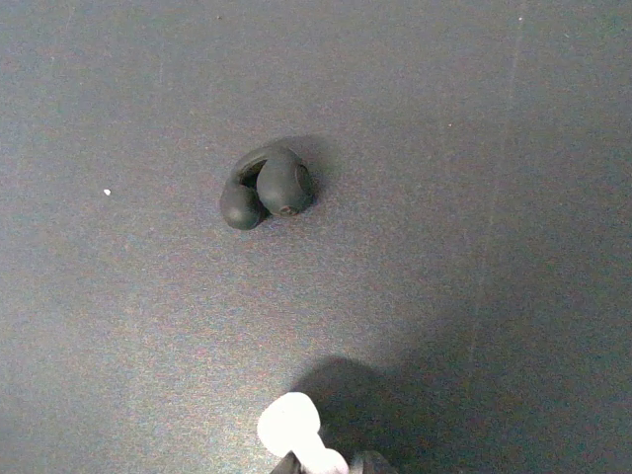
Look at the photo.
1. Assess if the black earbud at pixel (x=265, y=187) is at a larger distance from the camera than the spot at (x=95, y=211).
No.
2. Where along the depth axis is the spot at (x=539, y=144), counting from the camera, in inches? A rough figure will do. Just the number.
4
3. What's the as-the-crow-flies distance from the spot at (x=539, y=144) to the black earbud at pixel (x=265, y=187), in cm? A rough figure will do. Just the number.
7
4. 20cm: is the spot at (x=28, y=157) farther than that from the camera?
No.
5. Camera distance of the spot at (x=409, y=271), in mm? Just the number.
112
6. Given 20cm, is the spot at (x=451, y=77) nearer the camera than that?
Yes.
